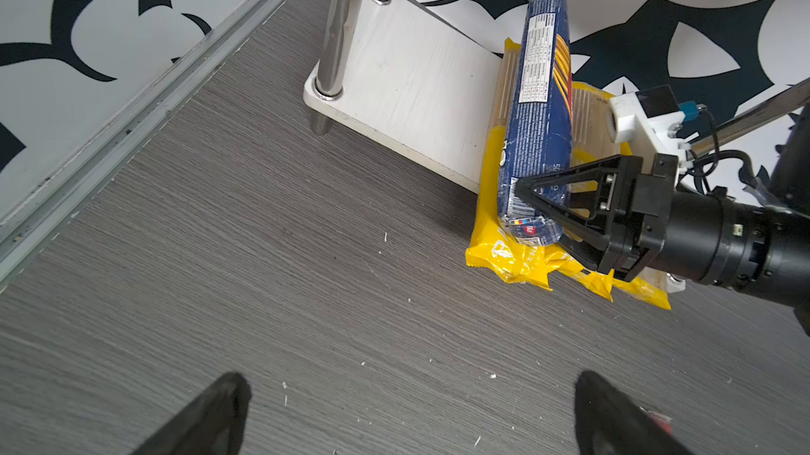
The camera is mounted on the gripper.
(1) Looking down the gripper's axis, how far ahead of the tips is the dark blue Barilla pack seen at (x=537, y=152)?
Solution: 20 cm.
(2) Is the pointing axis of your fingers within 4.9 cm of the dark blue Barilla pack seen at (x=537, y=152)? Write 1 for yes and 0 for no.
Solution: 0
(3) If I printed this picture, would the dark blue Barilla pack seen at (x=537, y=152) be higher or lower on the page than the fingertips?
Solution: Higher.
